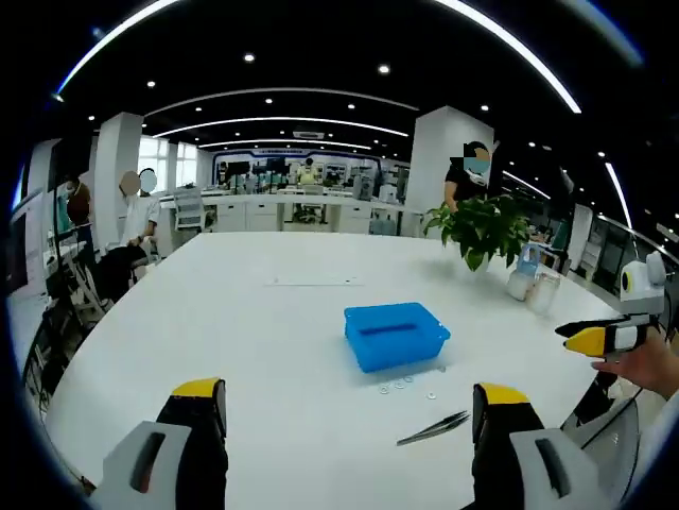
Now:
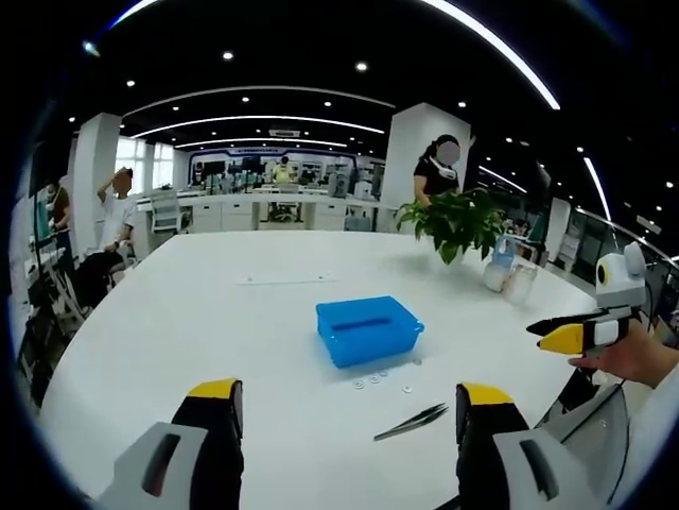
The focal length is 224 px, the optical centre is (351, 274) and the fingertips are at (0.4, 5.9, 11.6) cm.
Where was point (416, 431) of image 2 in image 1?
[438, 437]
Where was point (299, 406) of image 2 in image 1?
[324, 409]
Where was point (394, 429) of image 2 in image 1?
[417, 434]
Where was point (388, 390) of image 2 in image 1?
[413, 396]
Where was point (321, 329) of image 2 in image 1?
[349, 334]
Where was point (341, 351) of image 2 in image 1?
[367, 355]
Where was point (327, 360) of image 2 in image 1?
[353, 364]
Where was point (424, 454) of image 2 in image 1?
[445, 460]
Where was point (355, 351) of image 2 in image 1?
[382, 356]
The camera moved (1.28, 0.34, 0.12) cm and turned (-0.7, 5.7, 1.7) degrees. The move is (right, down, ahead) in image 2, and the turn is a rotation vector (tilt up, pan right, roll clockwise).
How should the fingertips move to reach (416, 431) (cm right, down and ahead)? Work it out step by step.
Same point in image 1: (438, 437)
Lens distortion: too large to triangulate
Depth by eye: about 23.6 cm
Right of the camera: about 8.7 cm
Down from the camera: about 20.9 cm
From the fingertips = (right, down, depth) - fingertips = (8.7, 20.9, 23.6) - (0.4, 5.9, 11.6) = (8.3, 15.0, 12.0) cm
Would the fingertips close on that exact spot? no
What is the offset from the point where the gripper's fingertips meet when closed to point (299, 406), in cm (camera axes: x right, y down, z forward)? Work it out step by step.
Same point in image 1: (324, 409)
Lens distortion: too large to triangulate
Depth by eye: about 26.0 cm
Right of the camera: about -7.0 cm
Down from the camera: about 17.8 cm
From the fingertips = (right, down, depth) - fingertips = (-7.0, 17.8, 26.0) - (0.4, 5.9, 11.6) = (-7.4, 11.9, 14.4) cm
Would the fingertips close on that exact spot? no
